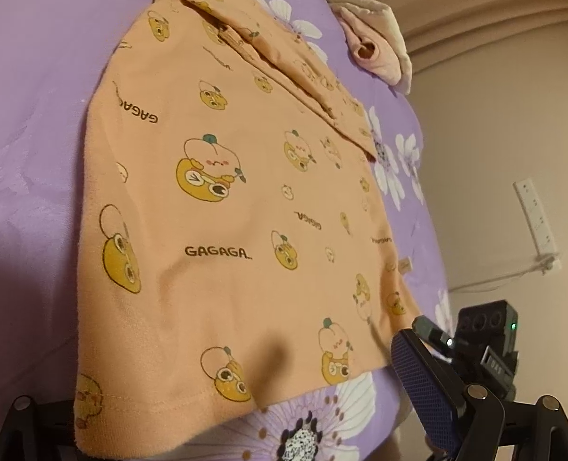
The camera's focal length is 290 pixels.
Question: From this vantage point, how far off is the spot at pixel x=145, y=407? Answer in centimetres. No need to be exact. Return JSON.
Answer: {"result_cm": 7}

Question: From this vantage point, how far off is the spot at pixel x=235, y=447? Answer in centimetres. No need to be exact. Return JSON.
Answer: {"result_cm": 10}

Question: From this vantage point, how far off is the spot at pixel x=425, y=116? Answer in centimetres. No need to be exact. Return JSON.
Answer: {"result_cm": 132}

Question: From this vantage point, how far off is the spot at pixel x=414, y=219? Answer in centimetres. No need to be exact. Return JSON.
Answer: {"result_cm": 60}

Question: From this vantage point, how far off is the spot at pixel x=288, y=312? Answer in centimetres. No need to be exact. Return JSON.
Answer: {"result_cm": 16}

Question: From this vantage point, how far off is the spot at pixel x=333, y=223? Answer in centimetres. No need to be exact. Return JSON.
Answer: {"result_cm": 25}

